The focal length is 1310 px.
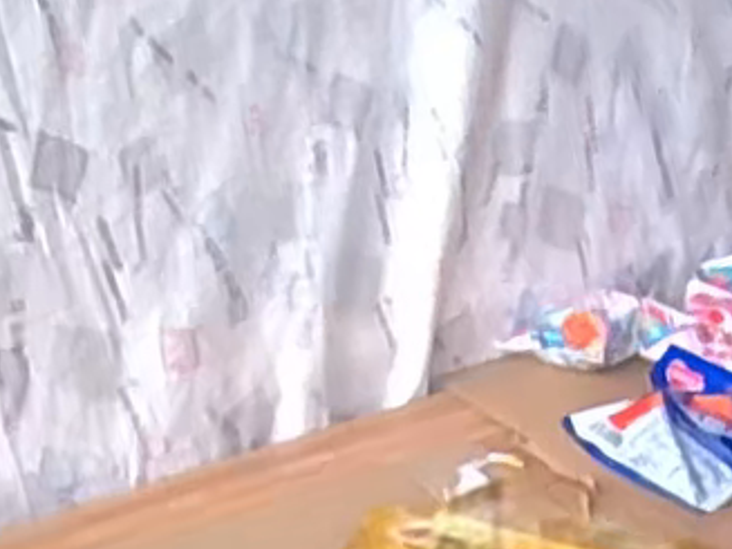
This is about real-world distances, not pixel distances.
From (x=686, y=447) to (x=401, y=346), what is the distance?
0.756ft

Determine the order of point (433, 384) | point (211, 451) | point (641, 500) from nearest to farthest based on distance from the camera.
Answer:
point (641, 500)
point (211, 451)
point (433, 384)

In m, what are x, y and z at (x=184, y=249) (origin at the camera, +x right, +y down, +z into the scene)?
(-0.119, -0.016, 0.873)

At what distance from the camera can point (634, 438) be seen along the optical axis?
848 millimetres

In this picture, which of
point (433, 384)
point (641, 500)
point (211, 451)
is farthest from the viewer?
point (433, 384)

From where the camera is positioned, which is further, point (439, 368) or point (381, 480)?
point (439, 368)

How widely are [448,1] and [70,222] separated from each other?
0.992ft

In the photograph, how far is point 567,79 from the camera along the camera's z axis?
0.992 meters

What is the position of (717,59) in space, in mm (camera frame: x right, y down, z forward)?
(289, -177, 1059)

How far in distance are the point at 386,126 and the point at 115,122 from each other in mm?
194

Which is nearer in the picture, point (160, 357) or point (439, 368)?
point (160, 357)

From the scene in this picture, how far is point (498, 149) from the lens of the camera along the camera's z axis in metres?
0.972

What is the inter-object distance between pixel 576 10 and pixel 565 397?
29.2cm

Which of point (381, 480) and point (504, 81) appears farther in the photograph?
point (504, 81)

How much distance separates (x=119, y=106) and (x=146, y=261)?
0.103 metres

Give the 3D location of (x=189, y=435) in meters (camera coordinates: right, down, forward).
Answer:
(-0.120, 0.110, 0.901)

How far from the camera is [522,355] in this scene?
1034 millimetres

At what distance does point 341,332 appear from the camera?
0.948 metres

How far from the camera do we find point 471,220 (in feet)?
3.199

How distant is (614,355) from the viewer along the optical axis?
0.974 m

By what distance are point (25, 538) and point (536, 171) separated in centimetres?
45.3

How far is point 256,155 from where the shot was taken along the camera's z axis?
88.3 centimetres

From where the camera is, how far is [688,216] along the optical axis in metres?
1.094
